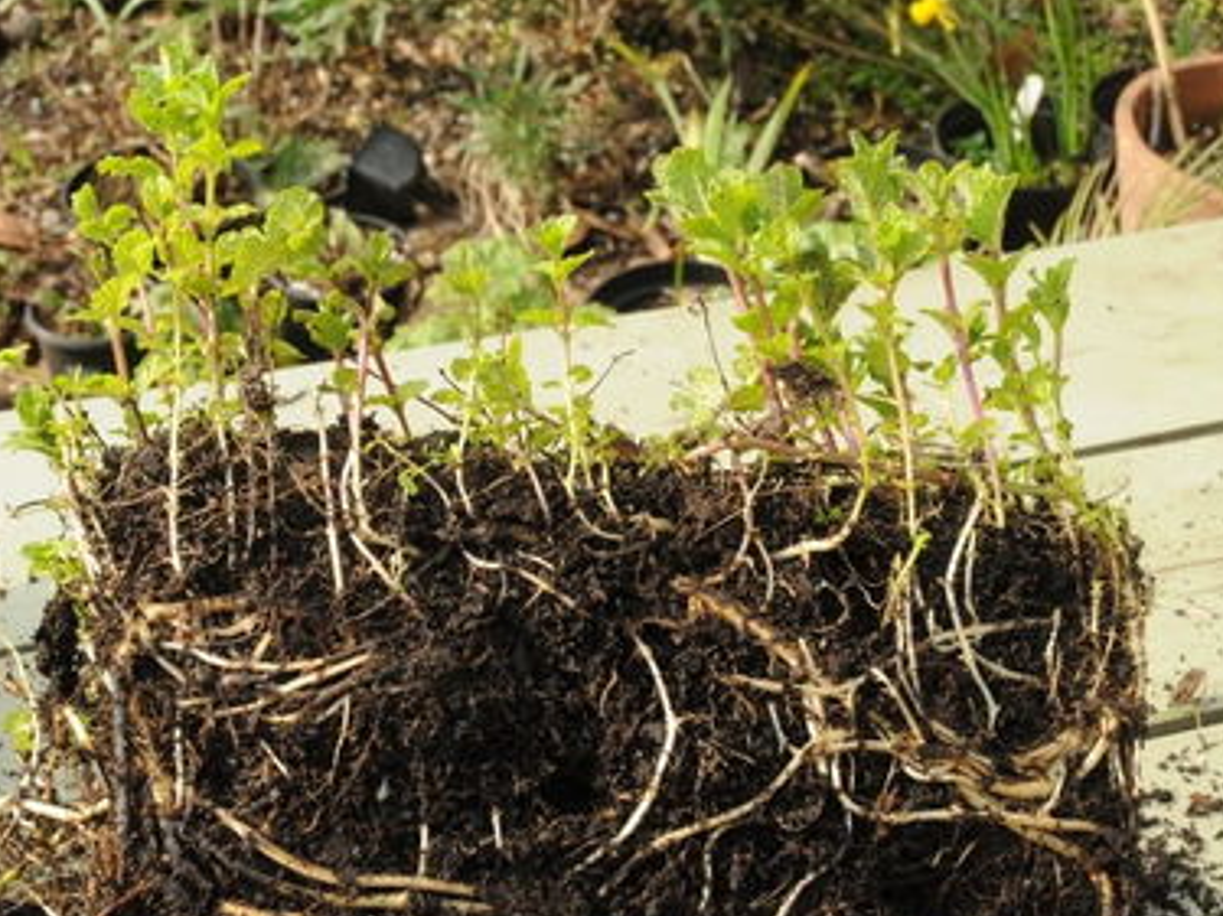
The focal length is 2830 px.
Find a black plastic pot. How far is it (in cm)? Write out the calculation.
Position in the image: (657, 285)
Edges: (591, 298), (725, 272)
Apparent size = sqrt((725 - 591)^2 + (298 - 272)^2) = 136 px
Real size: about 6.1 cm
Distance = focal length * real size / apparent size = 2830 * 6.1 / 136 = 126.9 cm
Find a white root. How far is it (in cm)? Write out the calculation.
Position in the image: (957, 620)
Edges: (973, 506), (989, 728)
Apparent size = sqrt((989 - 973)^2 + (728 - 506)^2) = 223 px
Real size: about 5.0 cm
Distance = focal length * real size / apparent size = 2830 * 5.0 / 223 = 63.5 cm
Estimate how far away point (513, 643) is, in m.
0.616
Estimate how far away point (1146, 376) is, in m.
0.911
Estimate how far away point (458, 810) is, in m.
0.605
